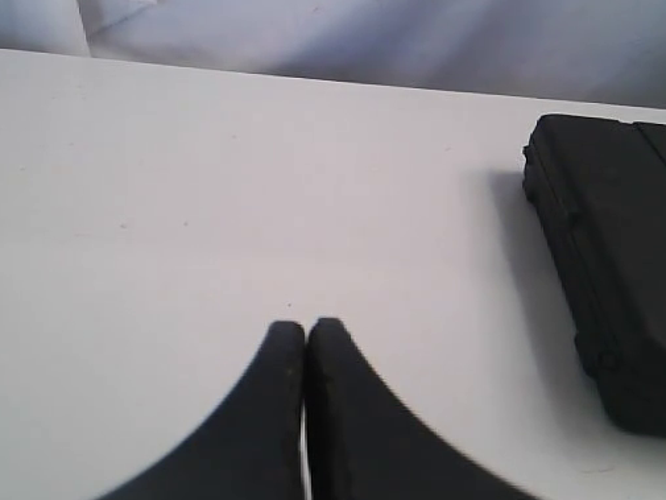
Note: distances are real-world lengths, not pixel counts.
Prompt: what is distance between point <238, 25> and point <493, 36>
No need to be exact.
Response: Straight line: 13in.

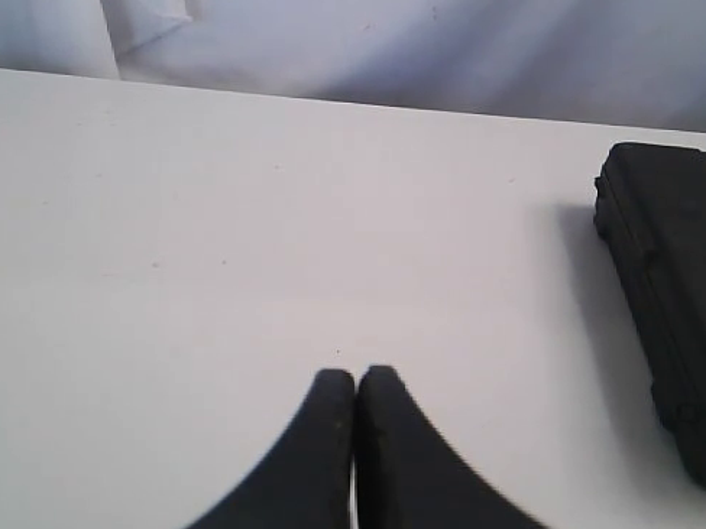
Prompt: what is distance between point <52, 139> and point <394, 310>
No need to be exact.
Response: Straight line: 13in.

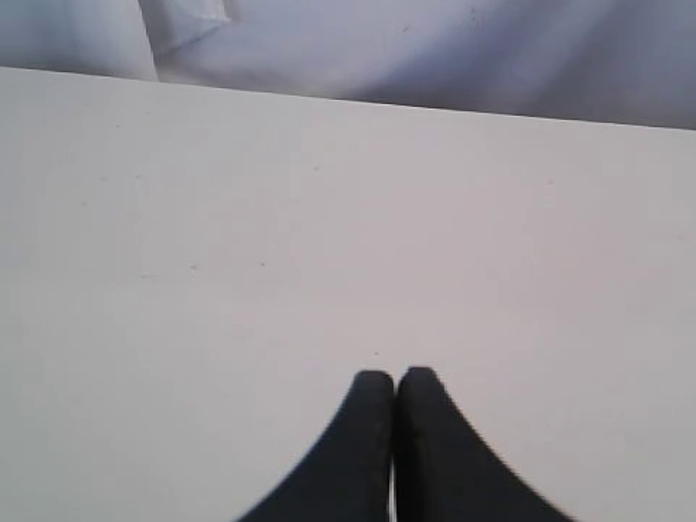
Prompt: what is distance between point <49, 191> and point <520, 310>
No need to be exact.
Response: Straight line: 14in.

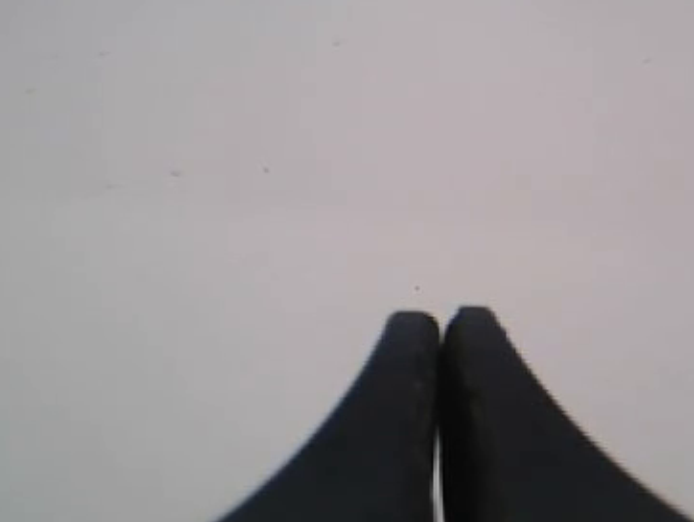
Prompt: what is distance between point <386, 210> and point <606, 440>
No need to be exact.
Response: Straight line: 6in.

